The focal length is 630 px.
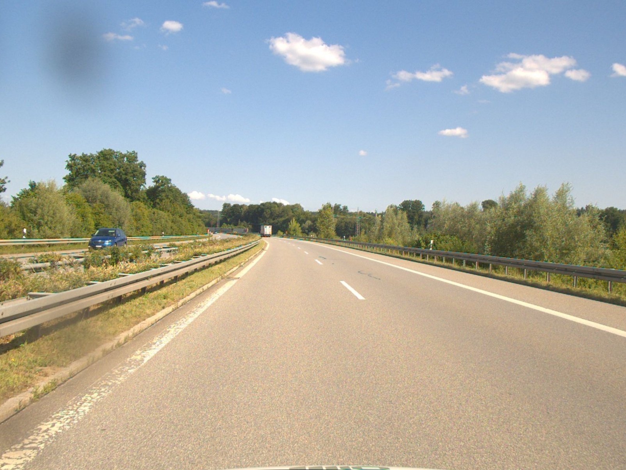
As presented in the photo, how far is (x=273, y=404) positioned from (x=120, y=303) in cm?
691

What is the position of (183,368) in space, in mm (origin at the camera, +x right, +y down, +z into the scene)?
(-1500, 1474, 7321)

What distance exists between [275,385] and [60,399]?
2063mm

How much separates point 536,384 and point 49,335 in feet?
19.6

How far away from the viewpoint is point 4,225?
44.7m

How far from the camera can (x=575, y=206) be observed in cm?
3933

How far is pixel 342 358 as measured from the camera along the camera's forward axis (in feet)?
25.8

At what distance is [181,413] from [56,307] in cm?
315

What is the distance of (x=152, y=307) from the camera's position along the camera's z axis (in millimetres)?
11751

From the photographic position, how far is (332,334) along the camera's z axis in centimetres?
979

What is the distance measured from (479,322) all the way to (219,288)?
8766mm

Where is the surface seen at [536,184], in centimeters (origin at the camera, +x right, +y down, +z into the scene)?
(1458, -314, 4124)

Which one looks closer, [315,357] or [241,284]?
[315,357]

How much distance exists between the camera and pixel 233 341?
909 cm

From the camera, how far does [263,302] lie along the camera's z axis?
14302 millimetres

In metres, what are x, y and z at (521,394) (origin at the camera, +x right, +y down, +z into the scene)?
(2.03, 1.48, 6.17)

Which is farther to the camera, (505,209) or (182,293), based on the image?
(505,209)

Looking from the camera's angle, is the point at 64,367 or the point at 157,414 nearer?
the point at 157,414

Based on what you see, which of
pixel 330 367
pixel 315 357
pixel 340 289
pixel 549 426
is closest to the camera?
pixel 549 426

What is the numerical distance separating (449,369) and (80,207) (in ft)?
190

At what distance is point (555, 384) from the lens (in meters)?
6.70

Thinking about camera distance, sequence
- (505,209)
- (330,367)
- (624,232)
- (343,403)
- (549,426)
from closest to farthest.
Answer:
(549,426), (343,403), (330,367), (624,232), (505,209)

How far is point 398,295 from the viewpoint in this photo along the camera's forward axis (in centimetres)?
1647
